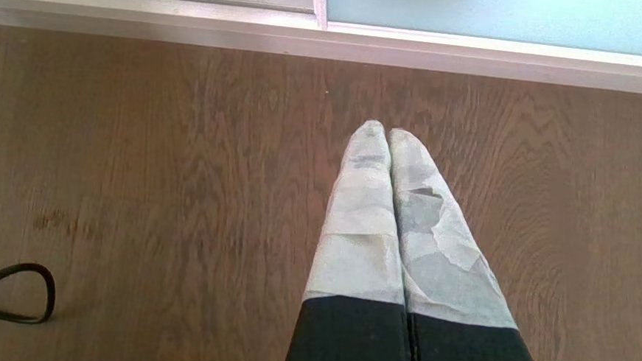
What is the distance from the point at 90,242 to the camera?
637mm

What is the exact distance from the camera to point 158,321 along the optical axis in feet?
2.047

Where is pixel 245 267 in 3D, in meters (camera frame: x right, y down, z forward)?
(-0.098, 0.115, 0.633)

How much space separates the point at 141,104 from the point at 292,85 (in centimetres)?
20.9

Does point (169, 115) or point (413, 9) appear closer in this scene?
point (413, 9)

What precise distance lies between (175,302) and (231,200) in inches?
5.89

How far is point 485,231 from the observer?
2.136ft

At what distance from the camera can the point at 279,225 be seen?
0.640 metres

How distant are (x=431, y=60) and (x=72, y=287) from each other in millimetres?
569

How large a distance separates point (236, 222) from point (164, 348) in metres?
0.183

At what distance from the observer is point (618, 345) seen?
0.625m

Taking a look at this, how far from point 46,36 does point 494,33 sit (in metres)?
0.607

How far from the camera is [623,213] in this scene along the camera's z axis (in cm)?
65.4

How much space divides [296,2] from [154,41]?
215 mm

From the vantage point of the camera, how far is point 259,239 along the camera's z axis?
638 mm

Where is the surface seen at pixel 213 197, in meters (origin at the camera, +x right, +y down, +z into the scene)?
(-0.144, 0.023, 0.645)

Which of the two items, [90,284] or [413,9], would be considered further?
[90,284]

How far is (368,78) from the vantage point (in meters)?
0.672

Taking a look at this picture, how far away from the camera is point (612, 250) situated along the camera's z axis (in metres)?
0.646

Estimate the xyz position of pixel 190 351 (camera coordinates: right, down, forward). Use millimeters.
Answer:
(-166, 219, 619)
